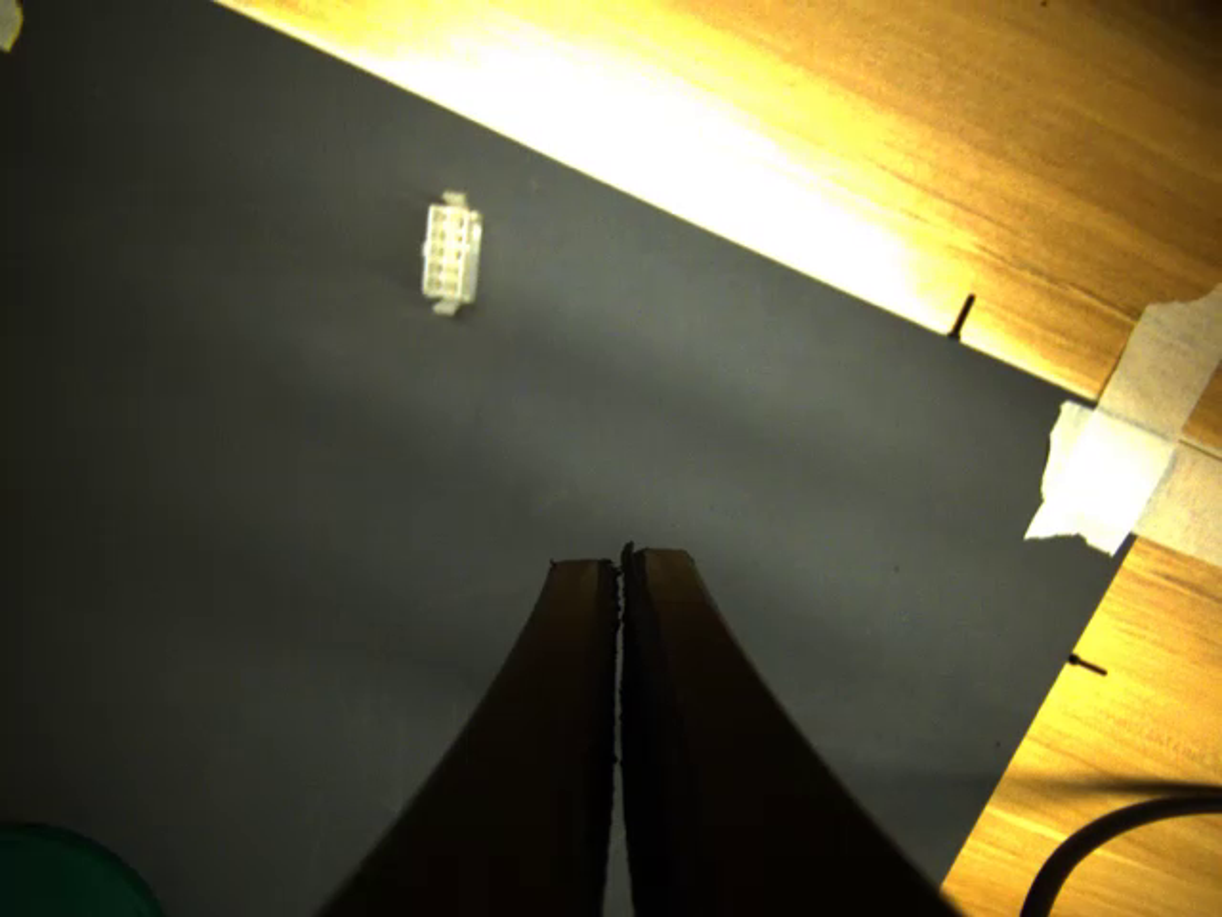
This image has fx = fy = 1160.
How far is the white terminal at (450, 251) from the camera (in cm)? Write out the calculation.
Actual span ≈ 2.9 cm
Opposite edges: (445, 316), (456, 192)
Apparent span = √((456 - 445)² + (316 - 192)²) = 124 px
Distance from the camera = focal length × actual span / apparent span = 1160 × 2.9 / 124 = 27.1 cm
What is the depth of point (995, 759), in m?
0.302
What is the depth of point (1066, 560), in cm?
29.4
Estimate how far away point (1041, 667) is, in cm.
29.9
